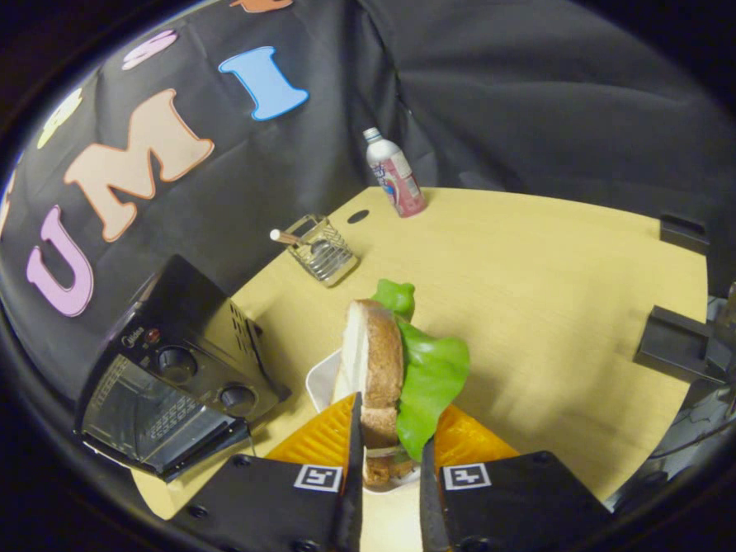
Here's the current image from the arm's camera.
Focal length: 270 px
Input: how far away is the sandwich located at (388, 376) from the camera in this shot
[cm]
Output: About 10.4 cm.
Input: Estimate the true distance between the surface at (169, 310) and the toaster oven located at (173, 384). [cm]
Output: About 7.9 cm.
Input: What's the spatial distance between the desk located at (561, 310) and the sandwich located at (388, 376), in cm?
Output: About 20.9 cm.
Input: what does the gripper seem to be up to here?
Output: handling some food
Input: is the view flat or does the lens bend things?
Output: it's a wide fisheye view, with curved edges and dark corners.
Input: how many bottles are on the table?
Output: there's just one bottle.
